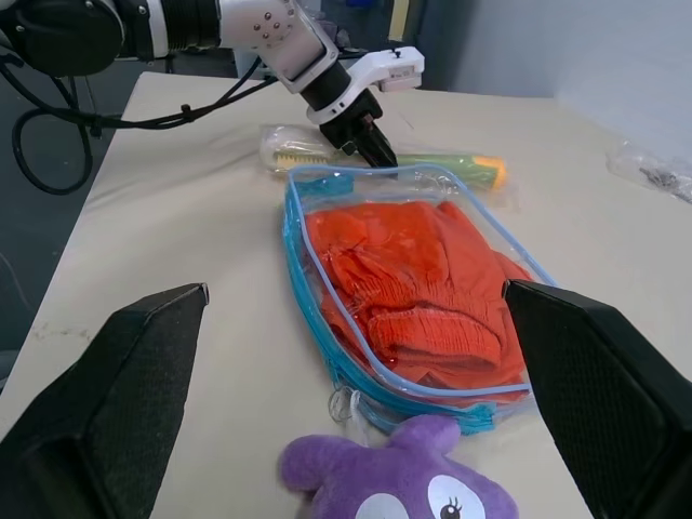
**Give me the range from the camera to pixel 689,480. Roughly is fine.**
Around 5 cm.

**Estimate the distance between the camera and pixel 303,367. Roughly is fine.**
Around 26 cm.

**Distance of pixel 382,163 from the lens? Roughly is fine.**
Around 43 cm.

**Seen from the camera, which is farther off, pixel 410,137 or pixel 368,100?**
Pixel 410,137.

**From this vantage point, how far off is pixel 292,135? Roughly is fine.**
Around 44 cm.

